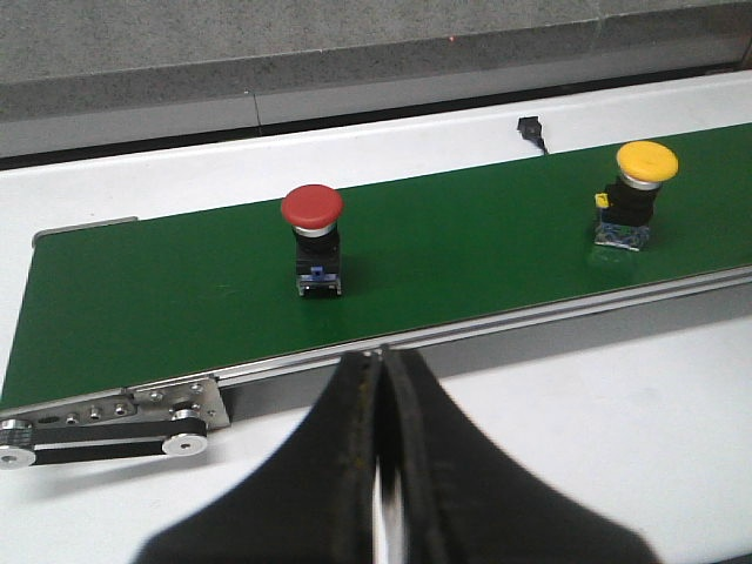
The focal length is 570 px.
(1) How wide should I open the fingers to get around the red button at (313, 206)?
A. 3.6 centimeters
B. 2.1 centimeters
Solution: A
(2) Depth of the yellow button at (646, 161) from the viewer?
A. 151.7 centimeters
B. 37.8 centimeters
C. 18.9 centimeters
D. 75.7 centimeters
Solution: B
